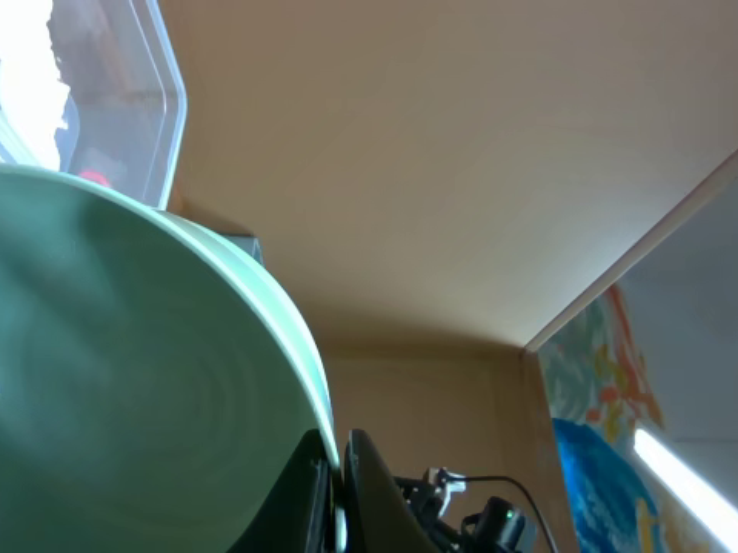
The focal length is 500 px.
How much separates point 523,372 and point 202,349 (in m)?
1.295

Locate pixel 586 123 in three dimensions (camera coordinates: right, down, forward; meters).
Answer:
(0.275, -0.194, 0.646)

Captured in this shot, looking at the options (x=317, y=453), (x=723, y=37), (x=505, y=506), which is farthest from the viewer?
(x=505, y=506)

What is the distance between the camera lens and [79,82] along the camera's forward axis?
1.245 feet

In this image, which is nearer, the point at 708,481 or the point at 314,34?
the point at 314,34

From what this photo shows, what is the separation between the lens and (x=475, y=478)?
1.163 meters

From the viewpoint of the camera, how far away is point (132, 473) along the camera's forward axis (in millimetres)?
143

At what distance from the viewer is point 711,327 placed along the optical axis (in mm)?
2738

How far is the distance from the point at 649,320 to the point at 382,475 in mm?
3516

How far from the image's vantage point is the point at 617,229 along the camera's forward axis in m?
0.858

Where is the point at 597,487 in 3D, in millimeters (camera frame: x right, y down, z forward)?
(1220, 1134, 2722)

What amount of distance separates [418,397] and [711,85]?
0.891 m

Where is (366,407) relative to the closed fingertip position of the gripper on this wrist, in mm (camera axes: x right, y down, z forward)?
(-1, 292, 1142)

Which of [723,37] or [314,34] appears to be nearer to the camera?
[314,34]

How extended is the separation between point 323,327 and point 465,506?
20.38 inches

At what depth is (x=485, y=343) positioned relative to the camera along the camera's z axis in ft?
4.170

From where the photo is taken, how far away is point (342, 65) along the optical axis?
545mm

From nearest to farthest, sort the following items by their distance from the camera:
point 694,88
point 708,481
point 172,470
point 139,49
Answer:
point 172,470
point 139,49
point 694,88
point 708,481

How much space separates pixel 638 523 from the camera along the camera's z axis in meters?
2.675

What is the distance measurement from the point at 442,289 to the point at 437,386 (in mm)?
372

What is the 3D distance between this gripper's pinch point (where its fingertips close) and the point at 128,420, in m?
0.079

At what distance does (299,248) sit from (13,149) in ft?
2.183

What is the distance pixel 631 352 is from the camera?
10.192 ft

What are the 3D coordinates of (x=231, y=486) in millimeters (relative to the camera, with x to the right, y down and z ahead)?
(-40, 60, 140)

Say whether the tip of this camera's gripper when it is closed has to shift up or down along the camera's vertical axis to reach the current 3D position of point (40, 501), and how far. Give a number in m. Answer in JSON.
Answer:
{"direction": "down", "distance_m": 0.029}

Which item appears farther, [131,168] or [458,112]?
[458,112]

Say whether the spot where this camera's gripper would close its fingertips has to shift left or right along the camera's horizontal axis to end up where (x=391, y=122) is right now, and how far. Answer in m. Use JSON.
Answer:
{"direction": "right", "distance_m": 0.033}
